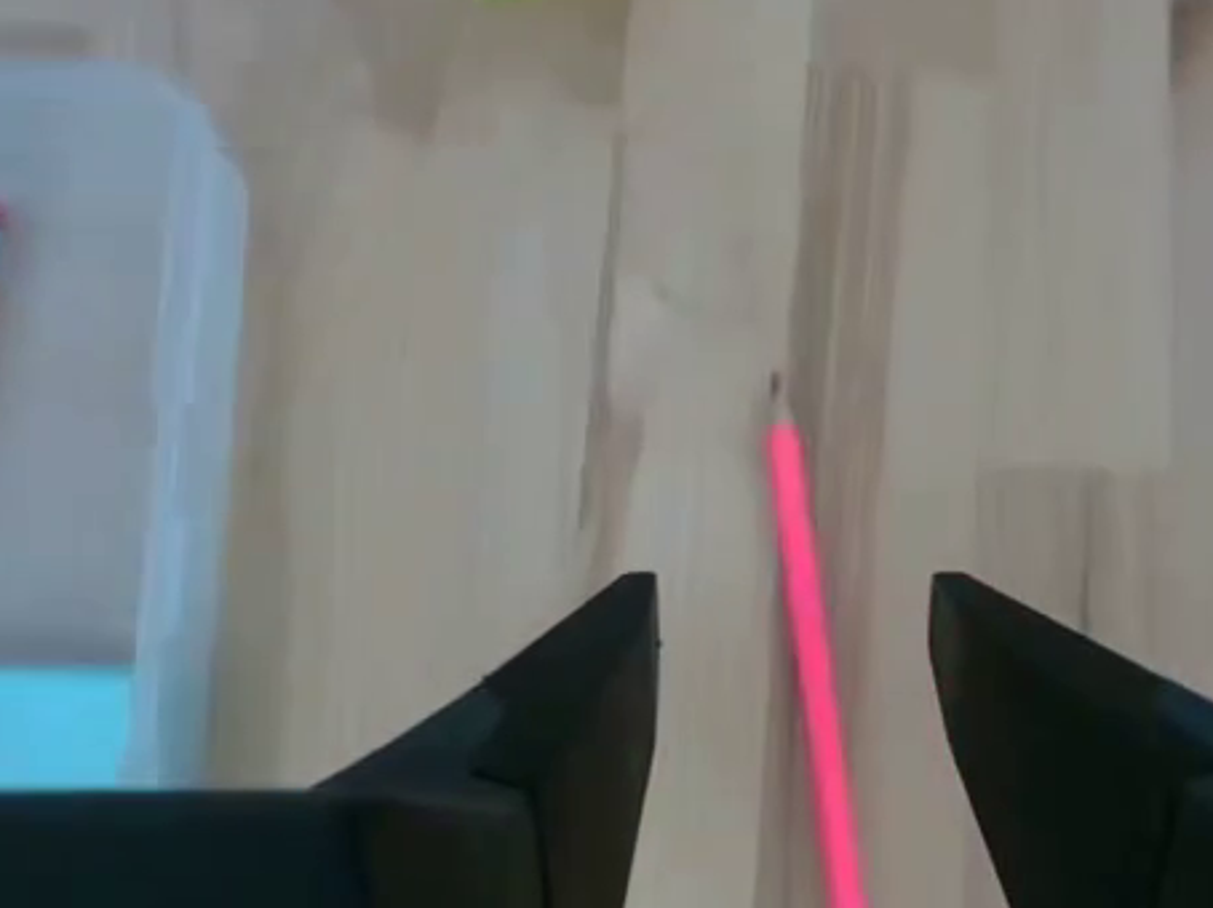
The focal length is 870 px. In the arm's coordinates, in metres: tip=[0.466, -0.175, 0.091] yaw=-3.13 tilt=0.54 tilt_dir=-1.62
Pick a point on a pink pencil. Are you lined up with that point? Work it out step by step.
Pink pencil: pixel (800, 618)
Where the gripper would land: (754, 623)
Error right in the image: about 0.011 m
Error up in the image: about 0.001 m
Image right, in the arm's axes = (cos(yaw), sin(yaw)) = (cos(-3.13), sin(-3.13)) = (-1.000, -0.012)
Image up, in the arm's axes = (-sin(yaw), cos(yaw)) = (0.012, -1.000)
Move = error right * image right + error up * image up = 0.011 * (-1.000, -0.012) + 0.001 * (0.012, -1.000) = (-0.011, -0.001) m
Goal = tip + move = (0.466, -0.175) + (-0.011, -0.001) = (0.455, -0.176) m
Distance to move = sqrt((-0.011)^2 + (-0.001)^2) = 0.011 m
Lined up (within 0.02 m)? 0.011 < 0.02, so yes
